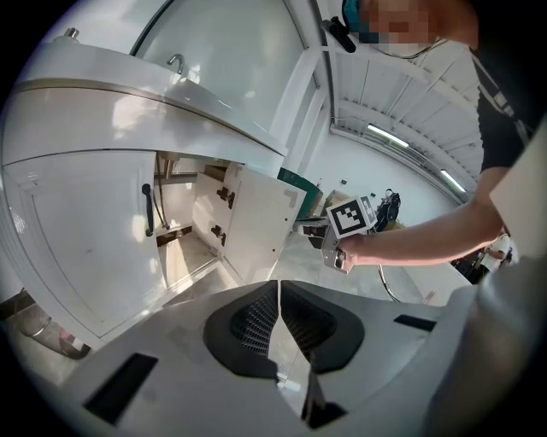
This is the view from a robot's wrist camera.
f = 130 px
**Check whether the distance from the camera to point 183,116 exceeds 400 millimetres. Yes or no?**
no

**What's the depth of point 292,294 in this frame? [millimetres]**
88 millimetres

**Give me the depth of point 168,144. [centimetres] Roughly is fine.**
19 centimetres

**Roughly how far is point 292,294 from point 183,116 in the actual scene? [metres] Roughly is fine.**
0.34 metres

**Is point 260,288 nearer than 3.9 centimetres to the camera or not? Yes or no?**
no

